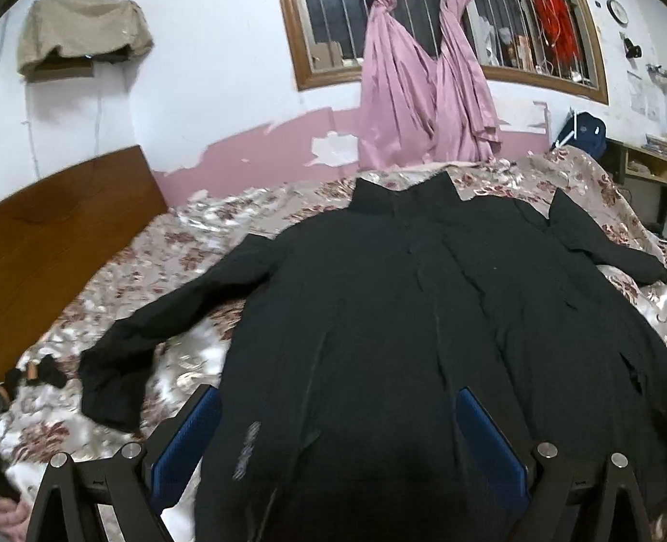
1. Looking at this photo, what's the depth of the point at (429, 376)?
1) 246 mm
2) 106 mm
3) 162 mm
1) 246 mm
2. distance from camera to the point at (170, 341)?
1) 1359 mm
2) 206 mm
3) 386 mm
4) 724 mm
3) 386 mm
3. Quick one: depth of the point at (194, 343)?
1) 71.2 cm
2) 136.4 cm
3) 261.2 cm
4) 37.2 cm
4) 37.2 cm
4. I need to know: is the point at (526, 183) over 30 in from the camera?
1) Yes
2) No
1) Yes
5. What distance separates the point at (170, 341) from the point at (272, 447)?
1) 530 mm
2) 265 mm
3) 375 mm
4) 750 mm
2) 265 mm
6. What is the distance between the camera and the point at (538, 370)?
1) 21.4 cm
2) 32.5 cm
1) 21.4 cm
